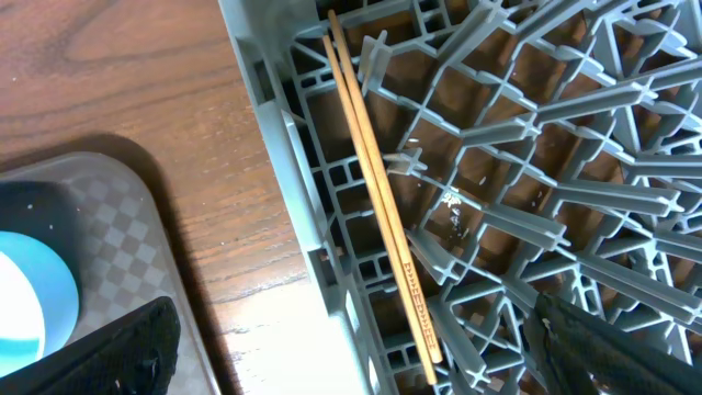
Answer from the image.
> left or right to line up w/ the light blue bowl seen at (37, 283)?
1: left
2: right
1
> how far forward must the claw go to be level with the light blue bowl
1: 102 millimetres
2: 186 millimetres
1
